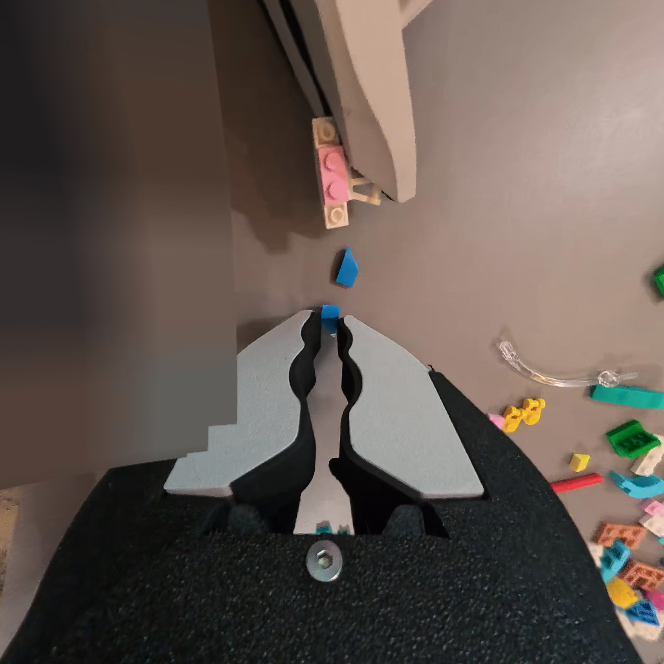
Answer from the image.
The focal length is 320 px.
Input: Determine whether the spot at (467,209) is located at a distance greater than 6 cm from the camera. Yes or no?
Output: yes
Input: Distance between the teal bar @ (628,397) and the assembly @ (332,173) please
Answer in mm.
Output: ~176 mm
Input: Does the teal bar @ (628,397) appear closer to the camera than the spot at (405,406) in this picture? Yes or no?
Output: no
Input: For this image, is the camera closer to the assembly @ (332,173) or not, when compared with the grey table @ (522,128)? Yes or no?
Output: yes
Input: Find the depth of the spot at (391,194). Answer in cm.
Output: ~10.5 cm
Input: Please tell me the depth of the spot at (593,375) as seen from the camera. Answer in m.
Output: ~0.161 m
